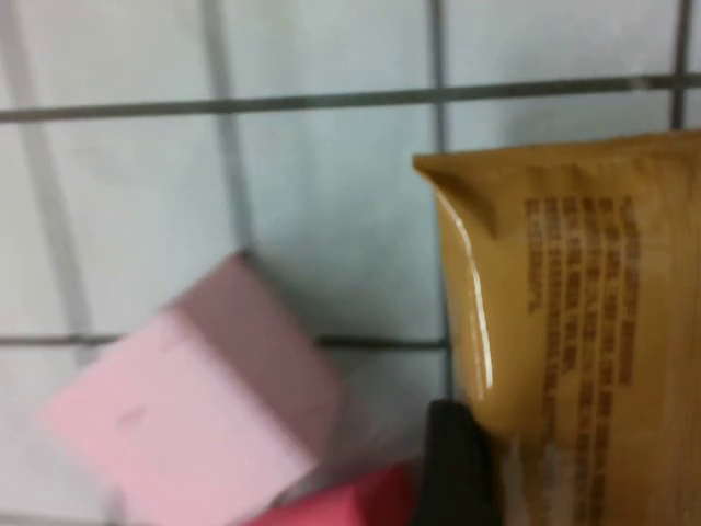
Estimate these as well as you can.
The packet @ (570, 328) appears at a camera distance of 10.6 cm.
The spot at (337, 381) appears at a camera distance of 14.6 cm.
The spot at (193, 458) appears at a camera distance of 12.1 cm.
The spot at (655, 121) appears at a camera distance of 11.8 cm.
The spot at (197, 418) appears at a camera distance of 11.9 cm.
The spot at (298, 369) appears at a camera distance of 13.6 cm.
